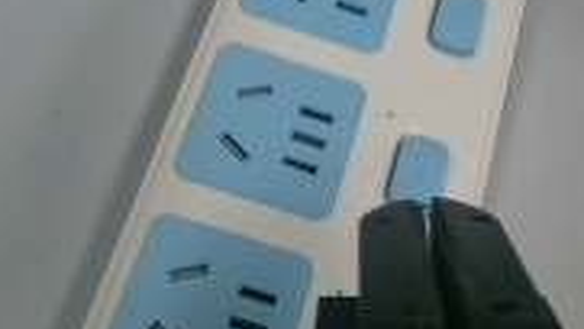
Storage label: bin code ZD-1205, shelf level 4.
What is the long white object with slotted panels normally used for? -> Powering several electrical devices
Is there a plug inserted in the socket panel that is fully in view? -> No, that socket panel has nothing plugged into it.
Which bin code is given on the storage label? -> The bin code is ZD-1205.
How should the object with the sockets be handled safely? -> Keep it dry and hold its casing
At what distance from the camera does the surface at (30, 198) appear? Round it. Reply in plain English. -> Estimated at 18 centimeters.
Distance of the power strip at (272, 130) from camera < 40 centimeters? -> yes
